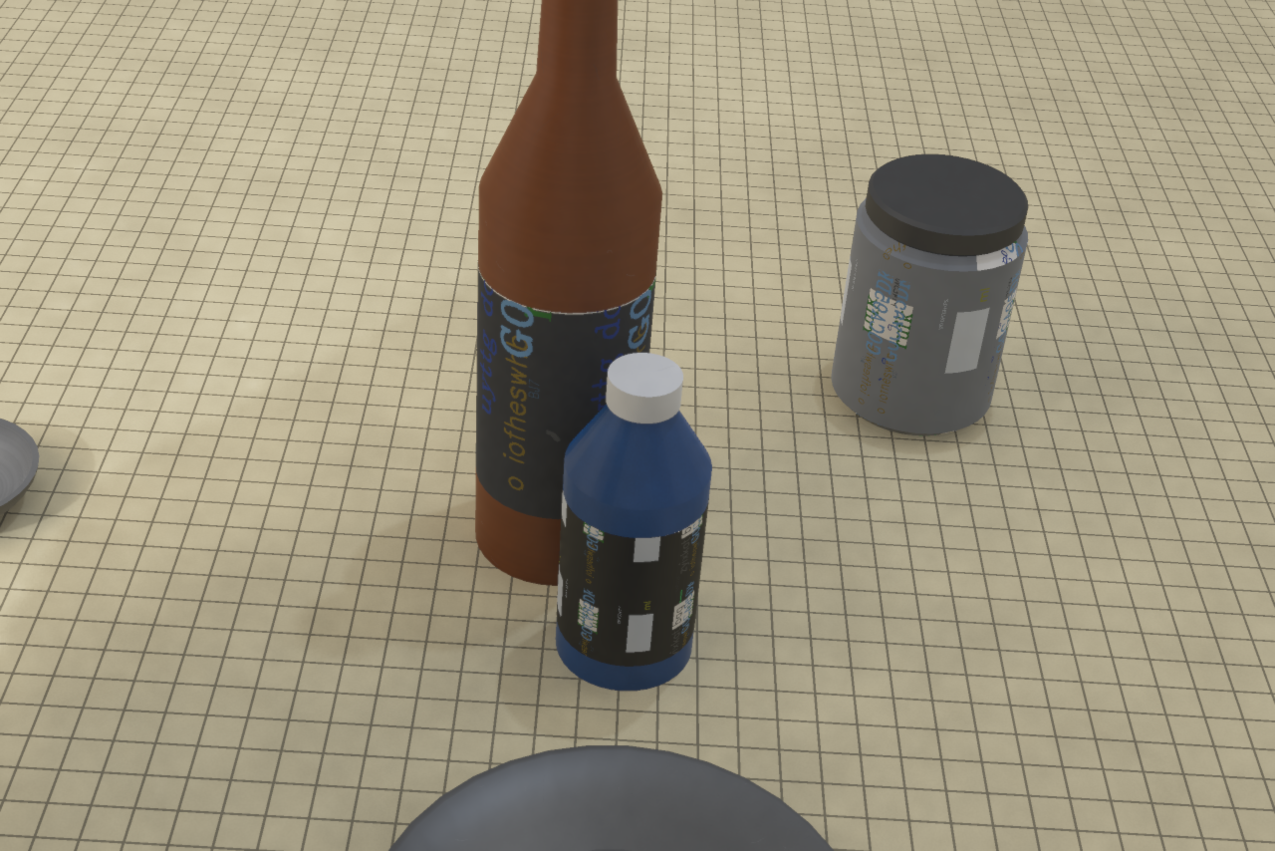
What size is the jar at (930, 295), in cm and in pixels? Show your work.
Physical size ≈ 14.4 cm
Edges: (909, 433), (953, 155)
Apparent size = sqrt((953 - 909)^2 + (433 - 155)^2) = 281 px
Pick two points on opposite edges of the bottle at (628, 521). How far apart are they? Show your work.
Physical size ≈ 6.0 cm
Edges: (560, 517), (706, 526)
Apparent size = sqrt((706 - 560)^2 + (526 - 517)^2) = 146 px
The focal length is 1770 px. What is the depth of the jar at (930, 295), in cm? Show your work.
Distance from the camera = focal length * physical size / apparent size = 1770 * 14.4 / 281 = 90.7 cm
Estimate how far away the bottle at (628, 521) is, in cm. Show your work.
Distance from the camera = focal length * physical size / apparent size = 1770 * 6.0 / 146 = 72.7 cm
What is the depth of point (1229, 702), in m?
0.780
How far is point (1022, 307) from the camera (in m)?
1.029
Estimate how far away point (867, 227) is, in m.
0.878
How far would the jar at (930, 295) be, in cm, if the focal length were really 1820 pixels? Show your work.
Distance from the camera = focal length * physical size / apparent size = 1820 * 14.4 / 281 = 93.3 cm
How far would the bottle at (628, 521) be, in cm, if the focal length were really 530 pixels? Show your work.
Distance from the camera = focal length * physical size / apparent size = 530 * 6.0 / 146 = 21.8 cm
